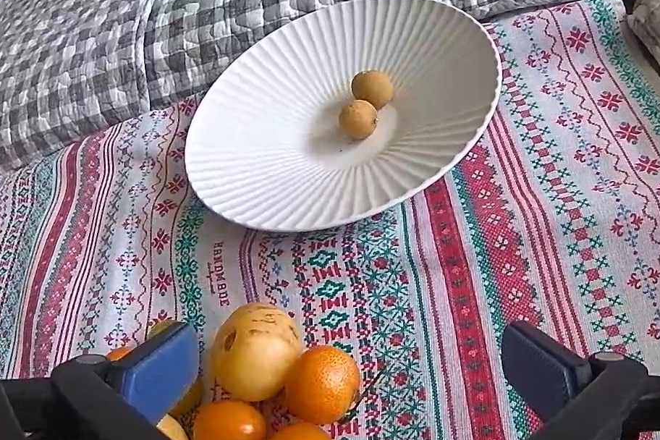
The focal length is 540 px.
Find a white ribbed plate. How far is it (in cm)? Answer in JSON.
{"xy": [271, 161], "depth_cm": 35.4}
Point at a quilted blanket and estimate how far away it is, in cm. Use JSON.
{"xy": [127, 27], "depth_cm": 45.3}
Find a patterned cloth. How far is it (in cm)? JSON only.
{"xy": [589, 219], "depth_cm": 25.6}
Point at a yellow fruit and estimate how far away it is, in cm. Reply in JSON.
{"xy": [259, 344], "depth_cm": 24.5}
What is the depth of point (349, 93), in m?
0.380
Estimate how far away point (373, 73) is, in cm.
35.4
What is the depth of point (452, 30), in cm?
34.4
